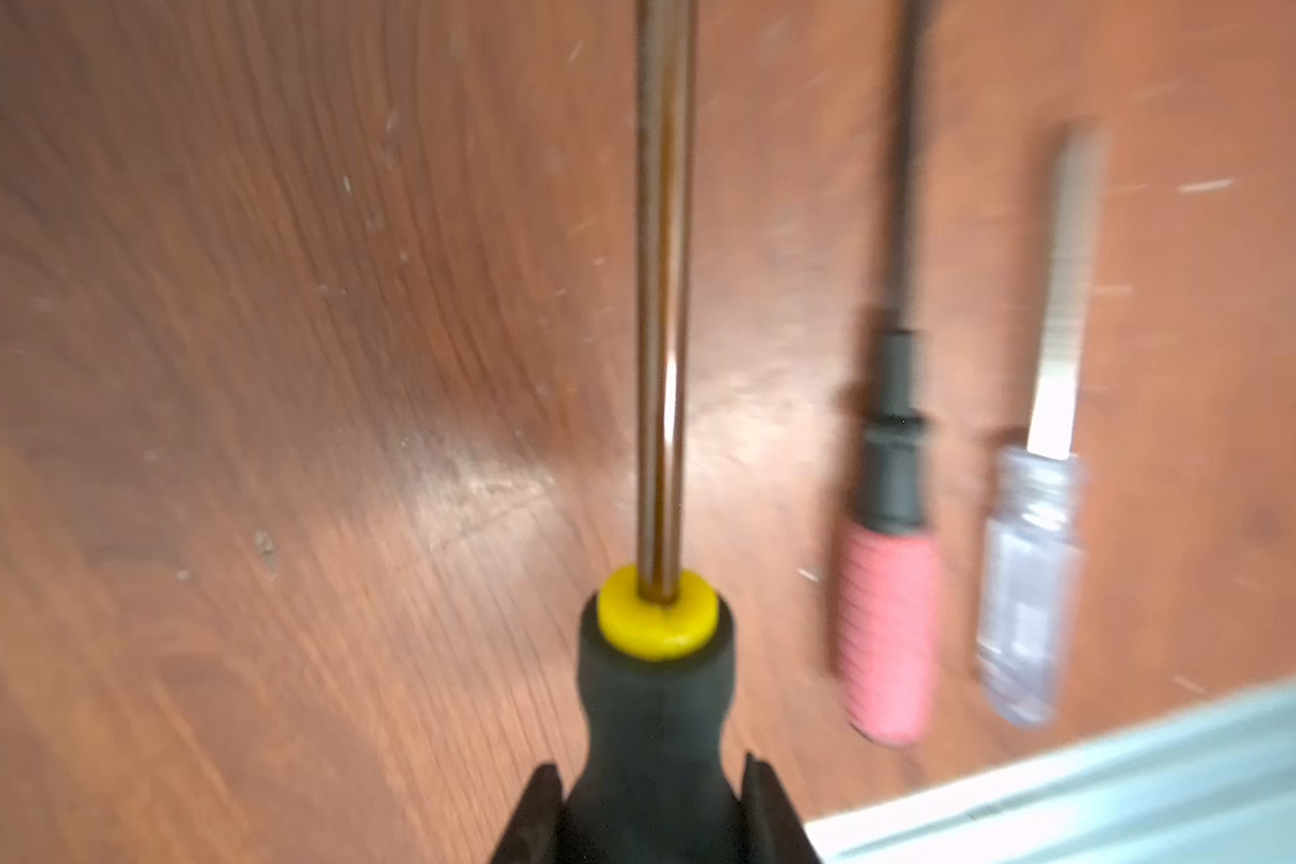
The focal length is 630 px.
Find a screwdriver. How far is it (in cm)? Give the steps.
Position in the image: (1031, 551)
Edge pixels: (1020, 725), (1065, 138)
Apparent size = √((1065 - 1020)² + (725 - 138)²) = 589 px
True size ≈ 15.0 cm
Distance = focal length · true size / apparent size = 630 · 15.0 / 589 = 16.0 cm
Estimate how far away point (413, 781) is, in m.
0.170
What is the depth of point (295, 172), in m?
0.118
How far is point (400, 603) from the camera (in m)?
0.151
